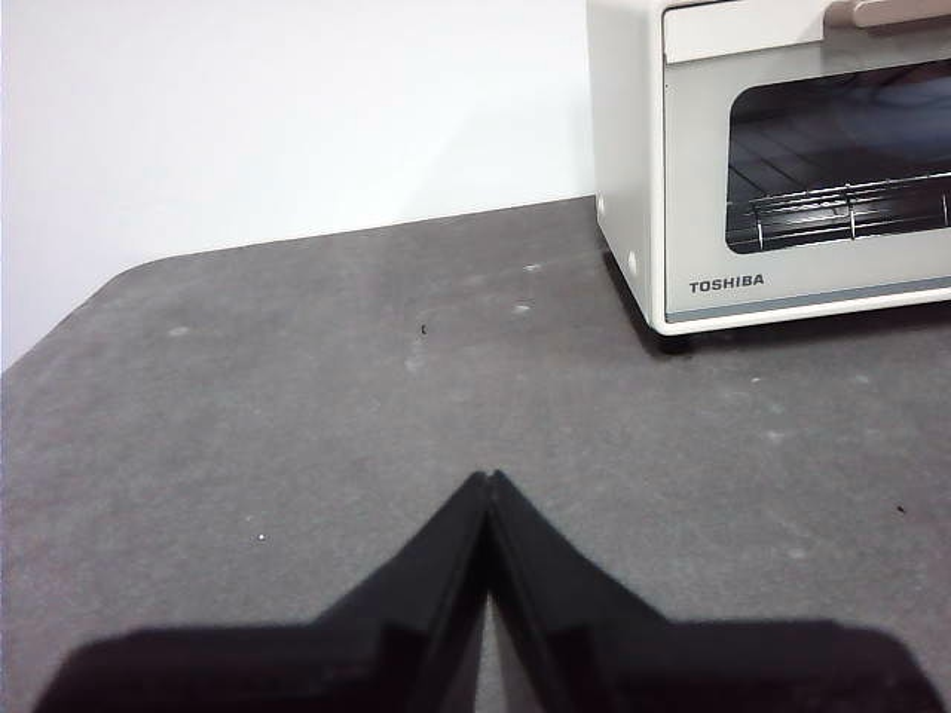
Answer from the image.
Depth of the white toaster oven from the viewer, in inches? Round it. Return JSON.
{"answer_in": 13}

